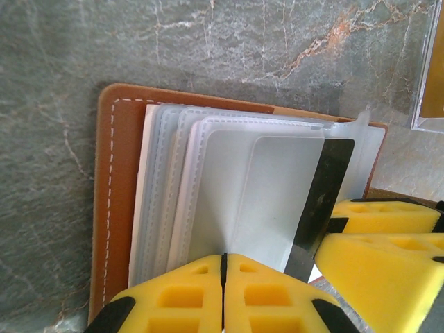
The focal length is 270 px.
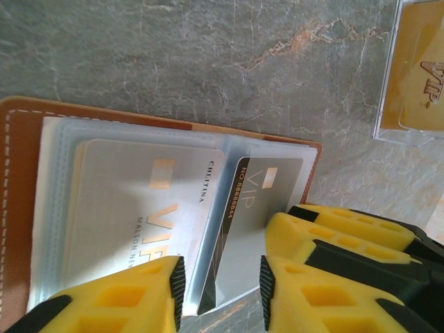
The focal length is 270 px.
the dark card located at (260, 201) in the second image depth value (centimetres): 13.8
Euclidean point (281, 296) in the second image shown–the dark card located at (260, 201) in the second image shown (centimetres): 7.4
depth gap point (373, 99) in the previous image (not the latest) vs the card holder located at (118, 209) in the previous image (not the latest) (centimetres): 7.2
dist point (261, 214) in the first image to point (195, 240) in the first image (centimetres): 2.6
